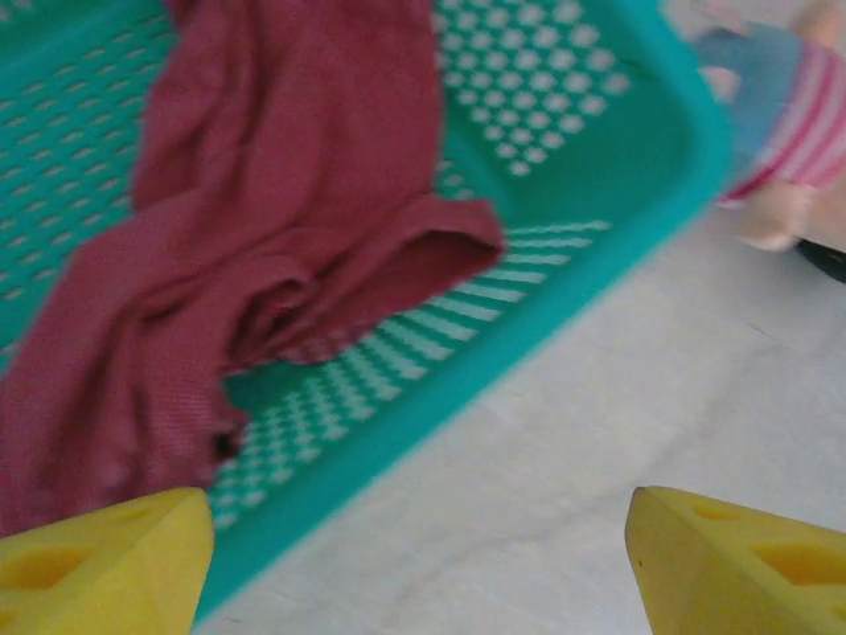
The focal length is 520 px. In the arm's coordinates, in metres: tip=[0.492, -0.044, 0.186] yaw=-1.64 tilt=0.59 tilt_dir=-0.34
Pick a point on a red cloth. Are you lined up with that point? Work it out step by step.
Red cloth: at (288, 225)
Going straight down, the gripper lands at: (383, 464)
Gap right in the picture ≈ -0.032 m
Gap up in the picture ≈ 0.088 m
Picture right, in the arm's axes = (cos(yaw), sin(yaw)) = (cos(-1.64), sin(-1.64)) = (-0.069, -0.998)
Picture up, in the arm's axes = (-sin(yaw), cos(yaw)) = (0.998, -0.069)
Move = gap right × picture right + gap up × picture up = -0.032 × (-0.069, -0.998) + 0.088 × (0.998, -0.069) = (0.090, 0.026) m
Goal = tip + move = (0.492, -0.044) + (0.090, 0.026) = (0.582, -0.018) m
Distance to move = √(0.090² + 0.026²) = 0.094 m
Lined up (within 0.02 m)? 0.094 ≥ 0.02, so no
